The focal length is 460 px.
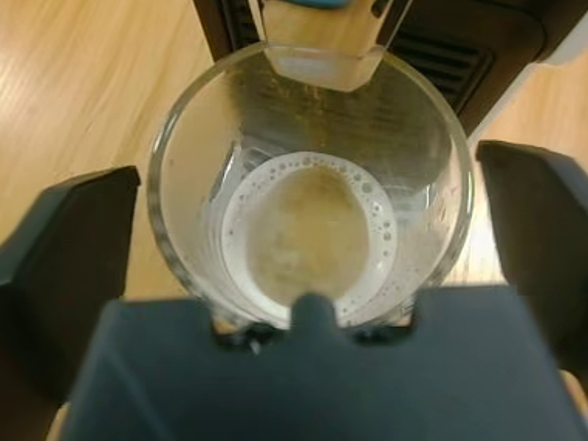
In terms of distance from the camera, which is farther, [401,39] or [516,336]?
[401,39]

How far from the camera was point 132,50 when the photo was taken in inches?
9.34

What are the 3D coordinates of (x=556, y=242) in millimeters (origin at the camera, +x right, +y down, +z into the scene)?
(51, 4, 89)

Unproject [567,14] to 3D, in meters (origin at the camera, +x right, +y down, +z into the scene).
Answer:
(0.054, -0.041, 0.088)

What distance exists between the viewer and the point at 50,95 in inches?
9.08

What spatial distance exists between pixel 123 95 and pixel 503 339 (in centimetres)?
22.3

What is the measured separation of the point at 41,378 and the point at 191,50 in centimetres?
19.3

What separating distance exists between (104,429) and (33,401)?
0.05m

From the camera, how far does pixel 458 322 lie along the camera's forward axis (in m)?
0.05

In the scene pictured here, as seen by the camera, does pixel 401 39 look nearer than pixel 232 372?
No

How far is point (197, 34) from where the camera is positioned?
0.787ft

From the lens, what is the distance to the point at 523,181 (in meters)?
0.10

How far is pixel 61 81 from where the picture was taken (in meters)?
0.23

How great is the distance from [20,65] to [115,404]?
24.3 cm

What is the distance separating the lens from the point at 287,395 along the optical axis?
0.05 meters

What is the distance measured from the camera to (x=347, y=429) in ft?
0.15

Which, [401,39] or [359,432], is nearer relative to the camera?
[359,432]

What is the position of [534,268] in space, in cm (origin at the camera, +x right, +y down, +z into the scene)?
(5.1, 1.0, 9.6)

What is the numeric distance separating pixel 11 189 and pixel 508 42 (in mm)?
216

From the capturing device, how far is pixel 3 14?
244mm
